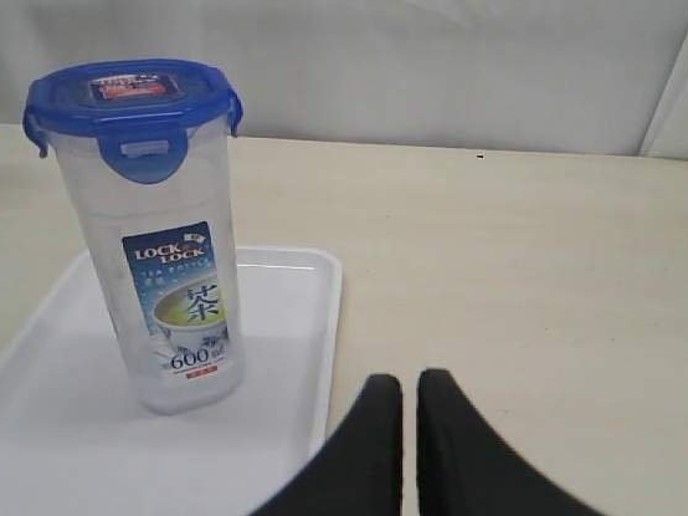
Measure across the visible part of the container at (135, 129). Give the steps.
Actual size ≈ 18.4 cm
Edges: (109, 62), (241, 373)
Size in the image = √((241 - 109)² + (373 - 62)²) = 338 px
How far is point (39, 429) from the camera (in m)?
0.344
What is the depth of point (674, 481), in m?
0.338
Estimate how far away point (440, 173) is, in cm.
65.4
